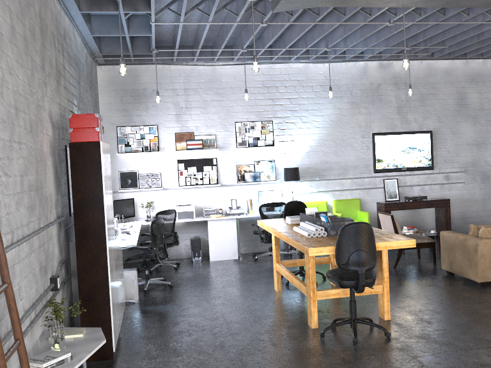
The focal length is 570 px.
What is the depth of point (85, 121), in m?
5.24
